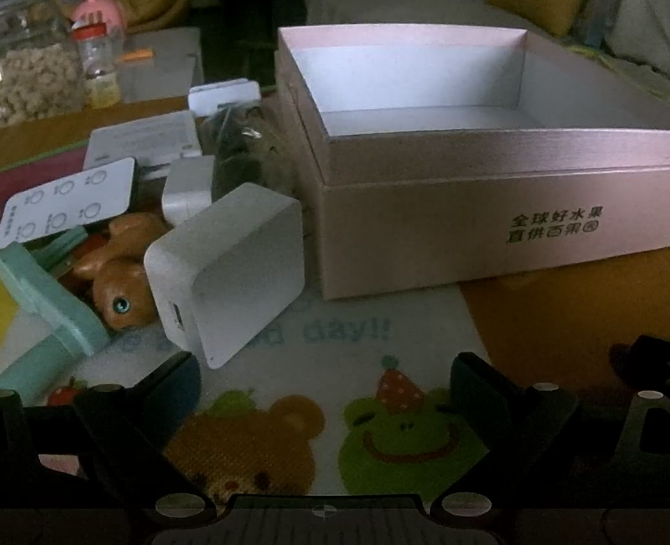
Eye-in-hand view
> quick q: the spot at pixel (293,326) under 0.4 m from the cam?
yep
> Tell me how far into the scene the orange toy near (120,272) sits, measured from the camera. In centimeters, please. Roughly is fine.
Depth: 16 cm.
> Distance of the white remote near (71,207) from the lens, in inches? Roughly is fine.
Somewhere near 8 in.
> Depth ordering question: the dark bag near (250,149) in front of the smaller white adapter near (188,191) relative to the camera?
nope
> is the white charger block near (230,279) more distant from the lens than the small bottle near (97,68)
nope
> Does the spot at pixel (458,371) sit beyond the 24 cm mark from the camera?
nope
